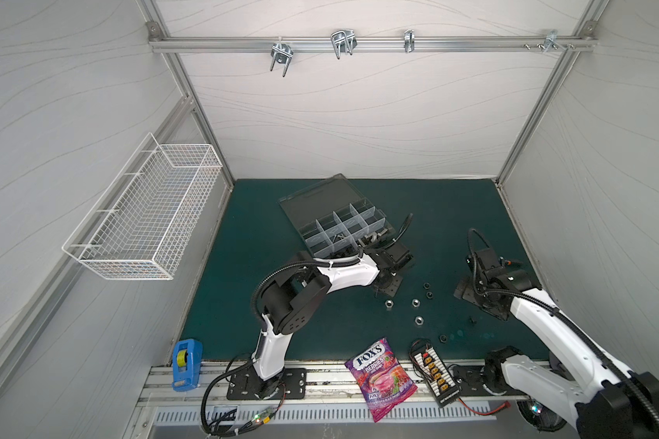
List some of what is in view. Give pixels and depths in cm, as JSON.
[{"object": "aluminium base rail", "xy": [518, 377], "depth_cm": 61.1}, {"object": "black parallel charging board", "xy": [427, 359], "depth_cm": 77.0}]
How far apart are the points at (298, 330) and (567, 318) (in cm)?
47.3
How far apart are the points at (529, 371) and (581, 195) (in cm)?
55.1
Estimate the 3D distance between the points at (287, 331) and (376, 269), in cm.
24.0
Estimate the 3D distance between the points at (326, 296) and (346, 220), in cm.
53.9
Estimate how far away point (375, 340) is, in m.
0.822
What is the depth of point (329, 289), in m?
0.497
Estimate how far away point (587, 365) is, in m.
0.434
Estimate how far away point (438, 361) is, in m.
0.771
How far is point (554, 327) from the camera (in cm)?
49.0
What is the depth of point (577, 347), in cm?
45.7
